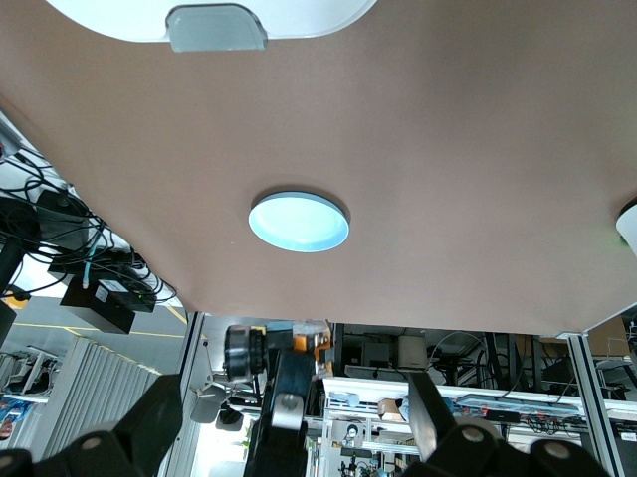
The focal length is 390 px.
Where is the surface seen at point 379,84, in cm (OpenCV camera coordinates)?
(6.9, -18.3, 45.2)

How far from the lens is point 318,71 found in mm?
441

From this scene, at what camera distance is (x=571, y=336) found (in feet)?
3.684

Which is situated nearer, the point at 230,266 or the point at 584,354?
the point at 230,266

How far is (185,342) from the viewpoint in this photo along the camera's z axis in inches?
51.01

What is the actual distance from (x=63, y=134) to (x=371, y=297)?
0.734m

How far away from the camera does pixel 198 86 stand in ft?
1.563

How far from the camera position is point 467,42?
15.68 inches

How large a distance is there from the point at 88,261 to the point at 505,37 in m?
0.955

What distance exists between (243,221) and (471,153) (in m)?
0.417

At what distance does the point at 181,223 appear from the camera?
760 millimetres

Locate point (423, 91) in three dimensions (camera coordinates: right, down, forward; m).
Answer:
(0.122, -0.176, 0.454)

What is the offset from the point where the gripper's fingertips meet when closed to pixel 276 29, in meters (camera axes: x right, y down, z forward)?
(-0.019, -0.199, 0.088)

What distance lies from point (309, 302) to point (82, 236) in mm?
571

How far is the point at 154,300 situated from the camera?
45.95 inches

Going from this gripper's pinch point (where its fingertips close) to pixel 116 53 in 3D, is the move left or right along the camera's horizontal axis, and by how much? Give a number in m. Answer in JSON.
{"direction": "left", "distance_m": 0.228}

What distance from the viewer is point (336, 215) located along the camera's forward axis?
2.166ft

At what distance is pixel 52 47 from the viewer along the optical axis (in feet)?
1.470

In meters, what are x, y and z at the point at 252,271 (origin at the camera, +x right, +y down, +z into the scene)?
(-0.164, 0.076, 0.926)

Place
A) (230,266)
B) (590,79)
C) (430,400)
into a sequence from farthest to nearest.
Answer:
(230,266) > (590,79) > (430,400)

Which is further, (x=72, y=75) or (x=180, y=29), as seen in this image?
(x=72, y=75)

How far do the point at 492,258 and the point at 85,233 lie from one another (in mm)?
862

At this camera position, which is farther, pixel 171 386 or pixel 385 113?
pixel 385 113

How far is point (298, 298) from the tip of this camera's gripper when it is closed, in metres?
0.888

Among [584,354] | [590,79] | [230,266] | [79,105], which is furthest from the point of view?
[584,354]

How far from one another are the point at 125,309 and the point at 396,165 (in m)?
1.013

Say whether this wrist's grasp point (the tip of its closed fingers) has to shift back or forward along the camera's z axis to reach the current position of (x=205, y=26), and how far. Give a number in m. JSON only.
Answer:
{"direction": "forward", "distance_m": 0.087}
